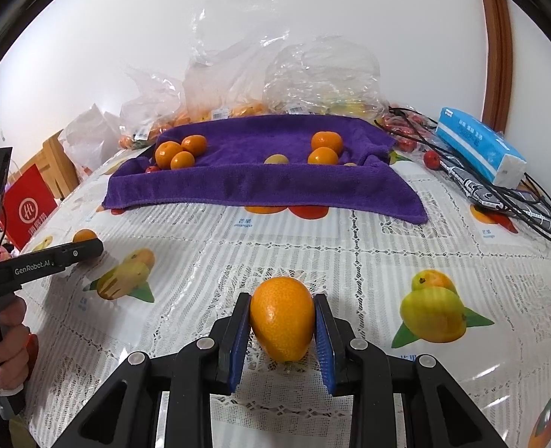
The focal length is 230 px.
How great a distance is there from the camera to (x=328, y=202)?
0.21 m

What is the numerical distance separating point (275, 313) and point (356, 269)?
8.4cm

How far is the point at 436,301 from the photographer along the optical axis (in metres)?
0.12

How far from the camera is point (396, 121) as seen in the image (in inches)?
12.97

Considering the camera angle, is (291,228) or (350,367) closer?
(350,367)

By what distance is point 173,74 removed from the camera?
1.612 feet

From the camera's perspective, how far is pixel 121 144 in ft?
1.59

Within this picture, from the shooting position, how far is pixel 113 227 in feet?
0.75

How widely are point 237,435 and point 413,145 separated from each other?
0.40 metres

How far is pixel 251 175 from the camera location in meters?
0.21

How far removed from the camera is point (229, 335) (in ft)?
0.26

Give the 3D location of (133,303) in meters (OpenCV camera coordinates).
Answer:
(-0.108, 0.058, 0.143)

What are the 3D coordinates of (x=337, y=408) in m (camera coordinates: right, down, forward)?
(0.030, 0.090, 0.085)

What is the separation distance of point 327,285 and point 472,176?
0.26 meters

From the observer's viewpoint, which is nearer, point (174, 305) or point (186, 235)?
point (174, 305)

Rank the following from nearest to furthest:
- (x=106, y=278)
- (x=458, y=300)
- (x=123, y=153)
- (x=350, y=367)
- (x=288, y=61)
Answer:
(x=350, y=367) < (x=458, y=300) < (x=106, y=278) < (x=288, y=61) < (x=123, y=153)

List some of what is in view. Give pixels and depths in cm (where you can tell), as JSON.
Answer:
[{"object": "egg-shaped orange", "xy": [282, 318], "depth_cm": 9.5}, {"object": "blue tissue pack", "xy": [480, 149]}]

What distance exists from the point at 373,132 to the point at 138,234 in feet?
1.11
